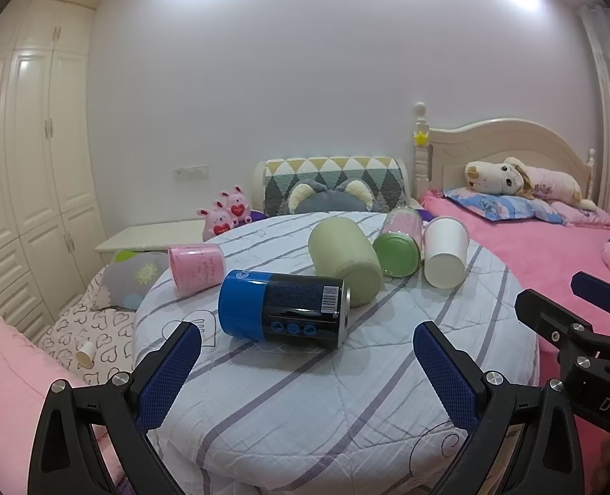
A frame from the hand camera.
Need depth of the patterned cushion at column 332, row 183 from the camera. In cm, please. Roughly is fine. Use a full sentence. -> The distance from the camera to the patterned cushion at column 332, row 183 is 113 centimeters.
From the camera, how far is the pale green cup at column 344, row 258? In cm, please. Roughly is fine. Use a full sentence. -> Looking through the camera, the pale green cup at column 344, row 258 is about 26 centimeters away.
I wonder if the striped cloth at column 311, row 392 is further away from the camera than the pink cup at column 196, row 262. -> no
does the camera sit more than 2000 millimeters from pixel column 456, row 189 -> no
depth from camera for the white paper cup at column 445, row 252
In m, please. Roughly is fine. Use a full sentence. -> The camera sees the white paper cup at column 445, row 252 at a depth of 0.26 meters.
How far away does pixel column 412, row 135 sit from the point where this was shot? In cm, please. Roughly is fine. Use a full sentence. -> Pixel column 412, row 135 appears at a camera distance of 117 centimeters.
